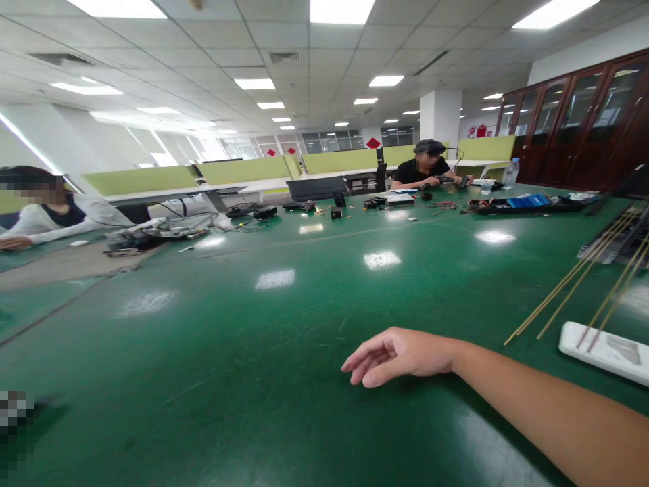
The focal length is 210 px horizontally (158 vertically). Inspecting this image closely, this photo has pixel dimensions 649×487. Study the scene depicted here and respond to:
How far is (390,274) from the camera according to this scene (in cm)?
51.1

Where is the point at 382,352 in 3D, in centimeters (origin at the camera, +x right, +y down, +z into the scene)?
(8.3, 20.8, 29.0)

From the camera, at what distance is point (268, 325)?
1.482 ft

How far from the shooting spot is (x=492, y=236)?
595 mm

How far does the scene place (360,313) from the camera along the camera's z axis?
1.367ft

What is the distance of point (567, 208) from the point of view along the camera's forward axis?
65.0cm

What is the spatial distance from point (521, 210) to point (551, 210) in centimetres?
11.5

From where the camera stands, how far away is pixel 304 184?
5.760ft

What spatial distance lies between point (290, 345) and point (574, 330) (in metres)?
0.454

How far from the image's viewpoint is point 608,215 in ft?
1.815

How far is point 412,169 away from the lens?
1550 millimetres

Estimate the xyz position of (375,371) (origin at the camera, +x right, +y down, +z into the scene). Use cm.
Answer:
(5.8, 19.7, 23.5)

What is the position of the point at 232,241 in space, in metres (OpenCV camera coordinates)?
(-0.374, -0.010, 1.033)

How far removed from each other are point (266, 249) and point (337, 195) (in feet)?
2.154

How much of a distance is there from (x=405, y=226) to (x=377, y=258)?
0.319 meters

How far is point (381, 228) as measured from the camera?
85.2 centimetres
